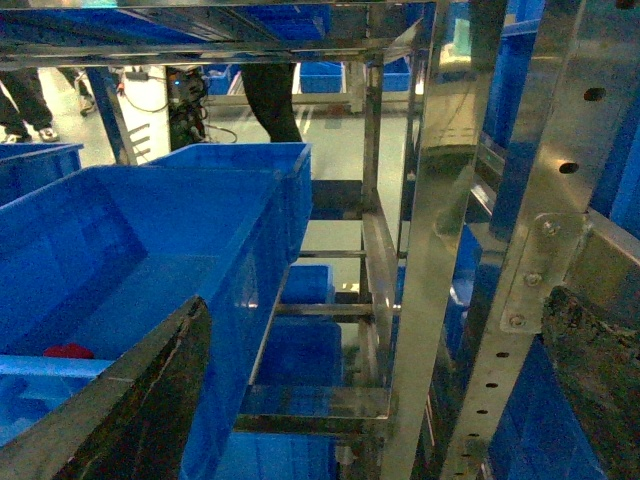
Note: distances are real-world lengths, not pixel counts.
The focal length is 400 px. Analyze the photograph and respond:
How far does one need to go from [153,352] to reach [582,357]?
8.7 centimetres

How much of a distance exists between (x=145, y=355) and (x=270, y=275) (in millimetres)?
471

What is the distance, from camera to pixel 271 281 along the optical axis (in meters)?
0.550

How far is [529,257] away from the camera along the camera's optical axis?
1.017 feet

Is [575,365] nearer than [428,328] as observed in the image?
Yes

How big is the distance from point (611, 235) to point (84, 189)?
67.3 cm

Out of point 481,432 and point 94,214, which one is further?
point 94,214

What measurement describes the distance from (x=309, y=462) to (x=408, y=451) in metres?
0.336

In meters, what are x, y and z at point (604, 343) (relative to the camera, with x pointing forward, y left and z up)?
(0.077, -0.053, -0.018)

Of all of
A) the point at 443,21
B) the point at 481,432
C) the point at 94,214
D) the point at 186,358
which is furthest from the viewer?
the point at 94,214

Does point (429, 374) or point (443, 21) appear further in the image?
point (429, 374)

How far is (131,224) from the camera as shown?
0.692m

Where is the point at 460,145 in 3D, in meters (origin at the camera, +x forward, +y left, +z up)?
(0.263, -0.086, 0.068)

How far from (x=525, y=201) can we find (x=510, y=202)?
0.014 m

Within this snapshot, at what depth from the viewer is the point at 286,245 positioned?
2.119 ft

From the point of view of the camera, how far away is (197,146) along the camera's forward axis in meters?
1.042

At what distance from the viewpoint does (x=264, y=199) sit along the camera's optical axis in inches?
19.93

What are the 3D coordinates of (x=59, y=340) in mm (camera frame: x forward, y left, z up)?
(522, 354, -121)

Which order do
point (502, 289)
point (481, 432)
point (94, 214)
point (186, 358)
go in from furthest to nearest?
point (94, 214), point (481, 432), point (502, 289), point (186, 358)

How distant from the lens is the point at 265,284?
1.697ft

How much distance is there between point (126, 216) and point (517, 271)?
2.045 feet

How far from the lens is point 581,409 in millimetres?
86

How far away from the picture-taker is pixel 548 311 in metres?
0.099
